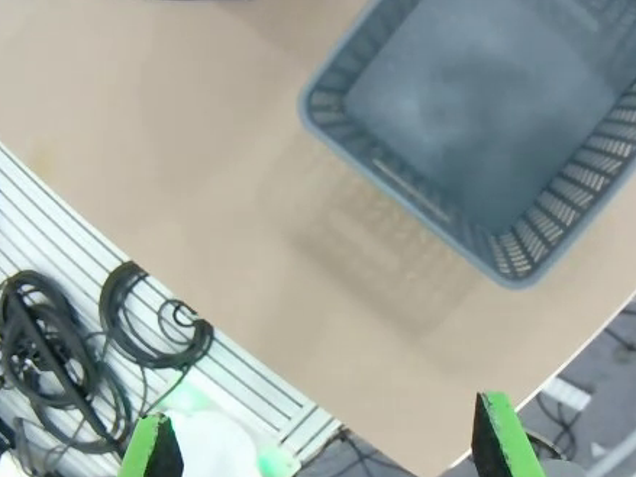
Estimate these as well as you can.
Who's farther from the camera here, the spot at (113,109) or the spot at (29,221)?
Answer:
The spot at (29,221)
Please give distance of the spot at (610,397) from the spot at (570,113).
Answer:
Approximately 1.336 meters
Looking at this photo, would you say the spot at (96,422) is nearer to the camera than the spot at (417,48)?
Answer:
Nope
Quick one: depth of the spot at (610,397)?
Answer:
Approximately 1.419 meters
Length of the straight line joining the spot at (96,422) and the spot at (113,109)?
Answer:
Approximately 0.518 meters
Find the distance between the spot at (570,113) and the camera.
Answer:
Approximately 0.444 meters
